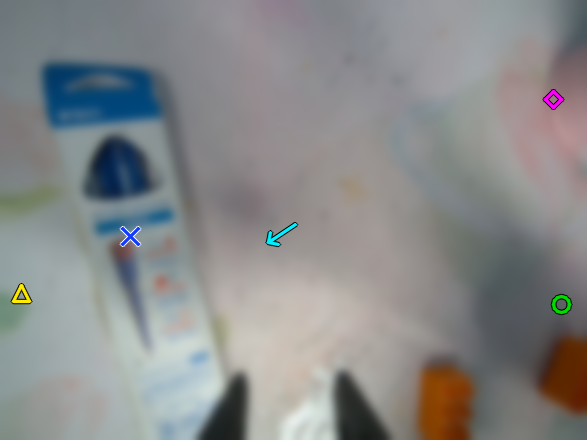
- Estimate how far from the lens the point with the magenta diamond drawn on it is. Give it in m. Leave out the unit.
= 0.245
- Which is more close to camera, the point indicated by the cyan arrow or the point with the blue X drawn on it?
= point with the blue X drawn on it
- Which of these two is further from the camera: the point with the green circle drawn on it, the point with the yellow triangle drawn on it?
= point with the green circle drawn on it
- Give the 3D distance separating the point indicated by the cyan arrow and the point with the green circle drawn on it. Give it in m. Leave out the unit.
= 0.326
